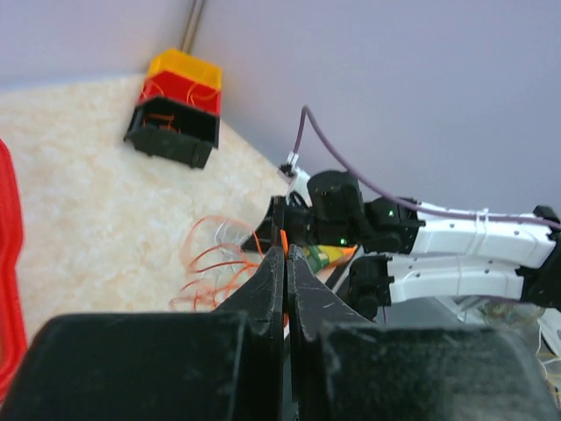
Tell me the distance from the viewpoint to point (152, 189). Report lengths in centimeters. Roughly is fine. 66 cm
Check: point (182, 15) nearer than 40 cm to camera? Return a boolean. False
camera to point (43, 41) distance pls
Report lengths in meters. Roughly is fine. 0.66 m
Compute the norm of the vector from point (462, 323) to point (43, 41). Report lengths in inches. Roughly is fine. 34 in
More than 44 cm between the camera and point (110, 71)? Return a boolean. True
